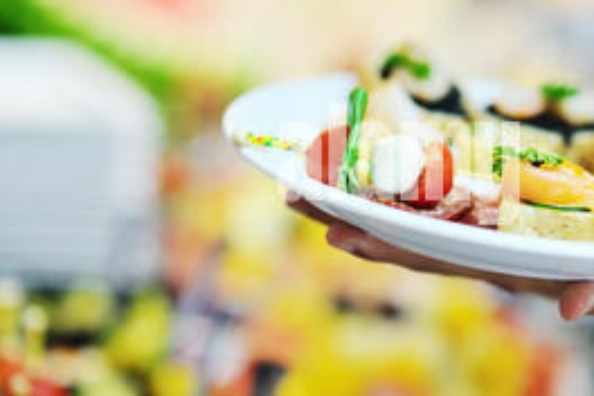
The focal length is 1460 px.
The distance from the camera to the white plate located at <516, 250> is 57.6 cm.
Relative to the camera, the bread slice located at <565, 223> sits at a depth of 61.1 cm.
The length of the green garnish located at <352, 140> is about 4.6 cm.
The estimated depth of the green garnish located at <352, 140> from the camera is 63.1 cm.
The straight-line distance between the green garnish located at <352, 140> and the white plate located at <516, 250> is 9.8 cm.
